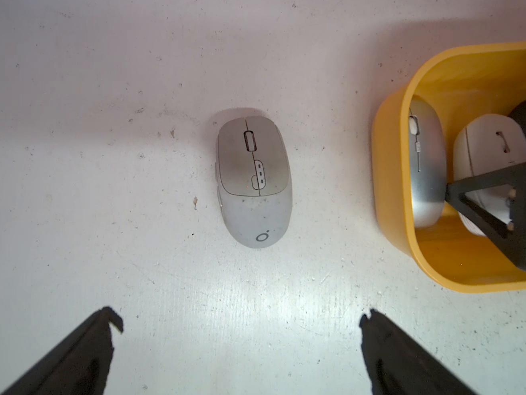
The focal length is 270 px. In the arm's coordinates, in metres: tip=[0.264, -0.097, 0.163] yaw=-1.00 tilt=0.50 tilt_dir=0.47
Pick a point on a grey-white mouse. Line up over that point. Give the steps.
Grey-white mouse: pixel (252, 159)
Spot straight below the gripper: (227, 238)
Error right in the picture ≈ 0.020 m
Error up in the picture ≈ 0.067 m
Picture right, in the arm's axes = (cos(yaw), sin(yaw)) = (cos(-1.00), sin(-1.00)) = (0.540, -0.841)
Picture up, in the arm's axes = (-sin(yaw), cos(yaw)) = (0.841, 0.540)
Move = error right × picture right + error up × picture up = 0.020 × (0.540, -0.841) + 0.067 × (0.841, 0.540) = (0.067, 0.019) m
New position = tip + move = (0.264, -0.097) + (0.067, 0.019) = (0.331, -0.078) m
Distance to move = √(0.067² + 0.019²) = 0.070 m
Lined up before the move (within 0.02 m)? 0.070 ≥ 0.02, so no
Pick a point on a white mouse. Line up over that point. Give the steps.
White mouse: pixel (489, 144)
Spot straight below the gripper: (227, 238)
Error right in the picture ≈ 0.218 m
Error up in the picture ≈ 0.076 m
Picture right, in the arm's axes = (cos(yaw), sin(yaw)) = (cos(-1.00), sin(-1.00)) = (0.540, -0.841)
Picture up, in the arm's axes = (-sin(yaw), cos(yaw)) = (0.841, 0.540)
Move = error right × picture right + error up × picture up = 0.218 × (0.540, -0.841) + 0.076 × (0.841, 0.540) = (0.182, -0.142) m
New position = tip + move = (0.264, -0.097) + (0.182, -0.142) = (0.446, -0.239) m
Distance to move = √(0.182² + (-0.142)²) = 0.231 m
Lined up before the move (within 0.02 m)? 0.231 ≥ 0.02, so no
